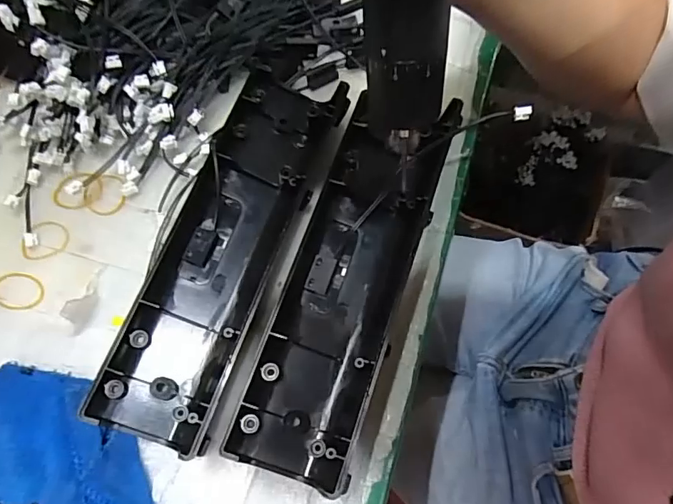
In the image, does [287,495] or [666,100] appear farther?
[666,100]

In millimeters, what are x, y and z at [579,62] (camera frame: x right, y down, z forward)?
(149, -115, 296)

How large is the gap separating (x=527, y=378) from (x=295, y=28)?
1.064 ft

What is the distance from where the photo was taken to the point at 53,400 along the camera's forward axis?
274 millimetres

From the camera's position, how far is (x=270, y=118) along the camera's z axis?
33.5 cm

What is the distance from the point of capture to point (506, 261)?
0.48 meters

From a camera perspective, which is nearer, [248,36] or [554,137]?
[248,36]

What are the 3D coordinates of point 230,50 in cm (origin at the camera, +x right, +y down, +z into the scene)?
(-7.6, -14.3, 35.3)

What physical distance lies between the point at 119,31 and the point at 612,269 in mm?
436

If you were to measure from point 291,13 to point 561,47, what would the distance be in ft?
0.64

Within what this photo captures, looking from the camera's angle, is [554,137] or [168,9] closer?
[168,9]

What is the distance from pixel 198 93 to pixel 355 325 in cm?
19.8

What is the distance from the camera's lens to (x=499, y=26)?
0.25 meters

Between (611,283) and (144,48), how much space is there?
0.42 metres

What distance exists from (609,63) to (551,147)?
2.363 feet

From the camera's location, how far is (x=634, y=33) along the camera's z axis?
29.6 cm

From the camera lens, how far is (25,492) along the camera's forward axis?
257 millimetres

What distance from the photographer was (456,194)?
32.8 cm

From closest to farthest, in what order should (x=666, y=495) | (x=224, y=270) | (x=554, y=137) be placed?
(x=666, y=495) → (x=224, y=270) → (x=554, y=137)

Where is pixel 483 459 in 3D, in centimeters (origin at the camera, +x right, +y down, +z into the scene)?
(12.7, 18.0, 39.7)

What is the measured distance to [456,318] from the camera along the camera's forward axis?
45.4 cm

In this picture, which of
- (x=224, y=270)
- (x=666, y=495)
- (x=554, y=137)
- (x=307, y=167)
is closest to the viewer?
(x=666, y=495)

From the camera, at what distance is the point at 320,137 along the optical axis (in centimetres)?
34.3
